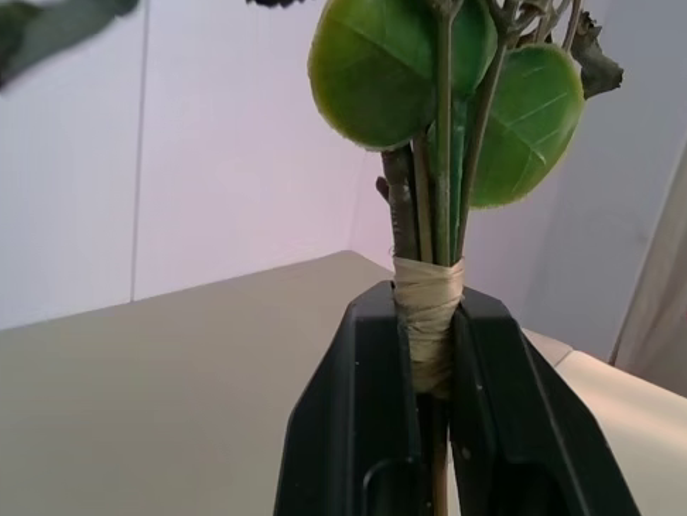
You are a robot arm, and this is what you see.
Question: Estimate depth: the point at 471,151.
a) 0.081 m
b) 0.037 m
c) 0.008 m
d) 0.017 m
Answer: a) 0.081 m

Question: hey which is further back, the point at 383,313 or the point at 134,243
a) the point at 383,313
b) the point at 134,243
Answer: b) the point at 134,243

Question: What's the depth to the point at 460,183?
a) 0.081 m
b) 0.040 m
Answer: a) 0.081 m

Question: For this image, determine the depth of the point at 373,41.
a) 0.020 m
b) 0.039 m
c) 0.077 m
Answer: c) 0.077 m

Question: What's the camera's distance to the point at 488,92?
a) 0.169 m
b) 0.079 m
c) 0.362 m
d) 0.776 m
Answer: b) 0.079 m

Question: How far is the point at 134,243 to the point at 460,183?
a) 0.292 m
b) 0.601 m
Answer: b) 0.601 m

